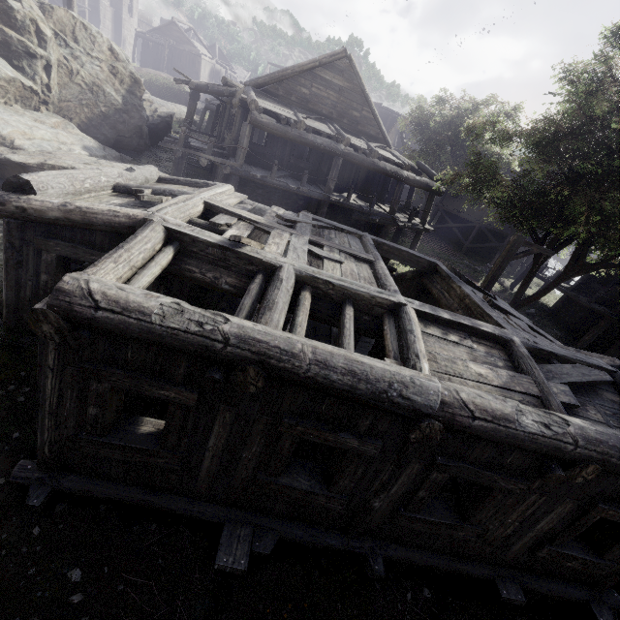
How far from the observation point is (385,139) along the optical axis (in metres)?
17.7

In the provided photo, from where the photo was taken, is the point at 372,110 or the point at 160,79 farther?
the point at 160,79

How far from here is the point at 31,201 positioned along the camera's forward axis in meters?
4.95

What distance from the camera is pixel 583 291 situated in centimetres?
2112

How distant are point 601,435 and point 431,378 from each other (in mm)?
2258

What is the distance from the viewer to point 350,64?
15289mm

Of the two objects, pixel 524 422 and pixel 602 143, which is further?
pixel 602 143

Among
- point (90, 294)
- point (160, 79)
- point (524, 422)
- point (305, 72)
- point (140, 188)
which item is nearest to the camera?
point (90, 294)

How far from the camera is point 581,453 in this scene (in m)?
3.83

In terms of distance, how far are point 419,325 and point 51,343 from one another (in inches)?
203

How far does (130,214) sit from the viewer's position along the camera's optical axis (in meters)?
5.05

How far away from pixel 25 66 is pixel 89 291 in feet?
51.4

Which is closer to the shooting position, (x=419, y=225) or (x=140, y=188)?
(x=140, y=188)

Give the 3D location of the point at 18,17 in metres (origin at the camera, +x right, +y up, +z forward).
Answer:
(-10.84, 10.87, 11.54)

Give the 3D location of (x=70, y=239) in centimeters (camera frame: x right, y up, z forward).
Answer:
(-406, 119, 525)

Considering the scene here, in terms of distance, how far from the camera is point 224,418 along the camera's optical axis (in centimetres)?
390

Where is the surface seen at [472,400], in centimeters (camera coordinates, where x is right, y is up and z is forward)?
(198, -111, 379)

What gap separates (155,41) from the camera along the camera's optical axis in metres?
46.6

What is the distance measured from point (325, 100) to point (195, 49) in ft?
157

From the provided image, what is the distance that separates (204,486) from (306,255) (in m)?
4.21

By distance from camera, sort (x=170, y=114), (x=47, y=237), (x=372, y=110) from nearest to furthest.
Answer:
(x=47, y=237), (x=372, y=110), (x=170, y=114)

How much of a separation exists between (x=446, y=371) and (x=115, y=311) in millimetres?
4424

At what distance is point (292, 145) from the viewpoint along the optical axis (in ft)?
53.1
